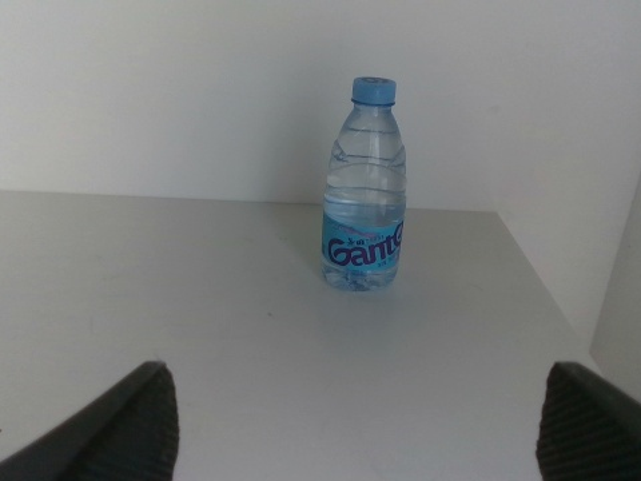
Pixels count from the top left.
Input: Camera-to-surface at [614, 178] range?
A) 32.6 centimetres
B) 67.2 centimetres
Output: B)
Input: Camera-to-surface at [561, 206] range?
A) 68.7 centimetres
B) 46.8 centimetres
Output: A)
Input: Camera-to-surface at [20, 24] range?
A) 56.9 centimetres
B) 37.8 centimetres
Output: A)
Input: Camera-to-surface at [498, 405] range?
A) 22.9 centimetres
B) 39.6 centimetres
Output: B)
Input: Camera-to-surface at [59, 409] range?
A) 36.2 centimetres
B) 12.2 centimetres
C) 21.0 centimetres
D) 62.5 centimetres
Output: A)
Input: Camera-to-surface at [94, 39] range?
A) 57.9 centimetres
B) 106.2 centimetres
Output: A)
